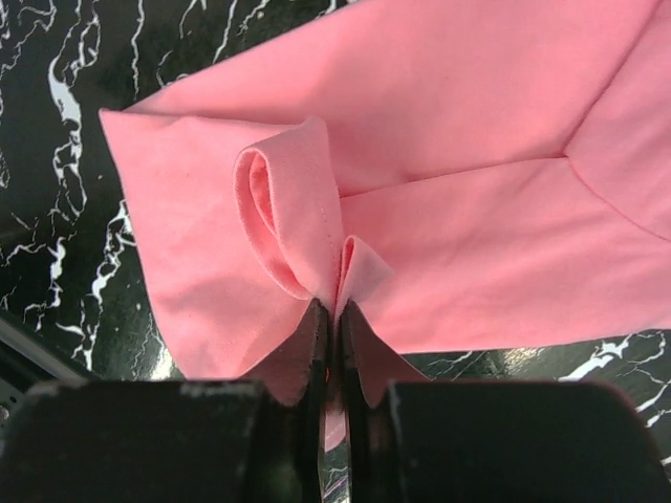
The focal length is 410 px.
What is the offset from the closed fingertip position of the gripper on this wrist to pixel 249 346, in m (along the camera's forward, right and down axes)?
(0.044, -0.041, 0.023)

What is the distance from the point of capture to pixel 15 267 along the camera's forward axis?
0.936ft

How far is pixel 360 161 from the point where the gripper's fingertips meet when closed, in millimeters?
78

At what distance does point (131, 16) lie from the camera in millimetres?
203

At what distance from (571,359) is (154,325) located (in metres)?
0.250

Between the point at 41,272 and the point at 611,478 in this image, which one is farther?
the point at 41,272

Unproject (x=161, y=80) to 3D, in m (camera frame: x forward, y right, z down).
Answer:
(0.211, -0.092, -0.091)

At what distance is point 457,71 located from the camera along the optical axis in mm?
172

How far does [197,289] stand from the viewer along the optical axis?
0.211 m

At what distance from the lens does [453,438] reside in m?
0.031

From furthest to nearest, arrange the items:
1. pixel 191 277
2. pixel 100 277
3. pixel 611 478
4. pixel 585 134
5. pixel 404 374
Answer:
pixel 100 277 > pixel 191 277 > pixel 585 134 > pixel 404 374 > pixel 611 478

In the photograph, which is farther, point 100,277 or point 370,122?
point 100,277

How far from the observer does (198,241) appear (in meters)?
0.208

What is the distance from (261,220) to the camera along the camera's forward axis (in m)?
0.139

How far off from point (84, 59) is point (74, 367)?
0.219 meters

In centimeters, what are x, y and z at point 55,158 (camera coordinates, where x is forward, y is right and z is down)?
(24.4, -17.1, -5.9)

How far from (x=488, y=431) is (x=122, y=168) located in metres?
0.229

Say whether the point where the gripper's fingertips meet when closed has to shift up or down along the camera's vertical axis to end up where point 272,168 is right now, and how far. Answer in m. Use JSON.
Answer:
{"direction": "up", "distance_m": 0.045}

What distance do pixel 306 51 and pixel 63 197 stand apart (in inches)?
7.12

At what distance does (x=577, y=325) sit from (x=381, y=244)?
0.095 meters

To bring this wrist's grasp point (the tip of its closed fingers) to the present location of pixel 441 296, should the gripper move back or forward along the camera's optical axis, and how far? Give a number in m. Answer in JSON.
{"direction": "forward", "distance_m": 0.044}

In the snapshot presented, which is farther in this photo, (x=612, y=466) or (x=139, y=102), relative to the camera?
(x=139, y=102)

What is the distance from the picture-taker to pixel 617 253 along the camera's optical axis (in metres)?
0.168

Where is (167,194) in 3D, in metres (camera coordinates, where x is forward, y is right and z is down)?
(0.208, -0.088, -0.031)

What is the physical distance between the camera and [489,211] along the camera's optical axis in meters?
0.179

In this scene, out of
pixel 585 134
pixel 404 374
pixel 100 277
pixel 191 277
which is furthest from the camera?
pixel 100 277

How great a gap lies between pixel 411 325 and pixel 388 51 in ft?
0.412
